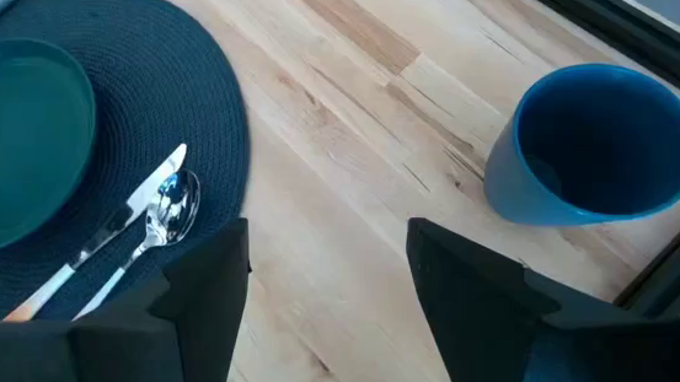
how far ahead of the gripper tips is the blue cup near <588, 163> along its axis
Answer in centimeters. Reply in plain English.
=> About 14.9 centimeters along the axis.
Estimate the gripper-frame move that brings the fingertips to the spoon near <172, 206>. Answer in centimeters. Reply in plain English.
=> Move 10.1 centimeters left, 7.4 centimeters down and 17.1 centimeters forward.
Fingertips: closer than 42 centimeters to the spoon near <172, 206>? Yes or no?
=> Yes
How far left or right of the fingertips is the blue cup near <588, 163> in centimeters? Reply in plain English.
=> That's 18.1 centimeters right.
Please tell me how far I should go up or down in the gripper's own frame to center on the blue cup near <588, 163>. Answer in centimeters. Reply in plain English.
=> Move the gripper 3.2 centimeters down.
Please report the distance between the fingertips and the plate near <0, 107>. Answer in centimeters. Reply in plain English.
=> I estimate 41.2 centimeters.
